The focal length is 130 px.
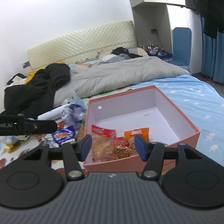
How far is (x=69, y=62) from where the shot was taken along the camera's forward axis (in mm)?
1839

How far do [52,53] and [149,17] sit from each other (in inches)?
67.19

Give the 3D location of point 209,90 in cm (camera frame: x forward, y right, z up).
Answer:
(62.3, 61.3, 12.8)

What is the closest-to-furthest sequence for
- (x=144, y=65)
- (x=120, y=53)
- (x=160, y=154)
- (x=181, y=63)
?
(x=160, y=154), (x=144, y=65), (x=120, y=53), (x=181, y=63)

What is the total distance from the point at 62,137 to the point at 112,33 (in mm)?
1806

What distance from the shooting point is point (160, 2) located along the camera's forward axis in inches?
45.49

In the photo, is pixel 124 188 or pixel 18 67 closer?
pixel 124 188

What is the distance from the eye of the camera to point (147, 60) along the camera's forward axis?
3.537 ft

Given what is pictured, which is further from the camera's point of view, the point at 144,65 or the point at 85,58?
the point at 85,58

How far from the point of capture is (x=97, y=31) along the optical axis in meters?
1.680

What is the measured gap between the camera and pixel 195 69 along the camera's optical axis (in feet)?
6.087

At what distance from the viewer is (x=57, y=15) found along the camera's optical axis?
1.464m

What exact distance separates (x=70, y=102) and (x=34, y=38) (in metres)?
1.767

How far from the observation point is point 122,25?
1.681 metres

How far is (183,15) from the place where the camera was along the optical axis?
128.4 centimetres

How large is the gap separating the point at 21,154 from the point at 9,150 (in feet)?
0.436

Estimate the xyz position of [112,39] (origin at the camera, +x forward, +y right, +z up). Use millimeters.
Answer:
(1765, 10, 1135)
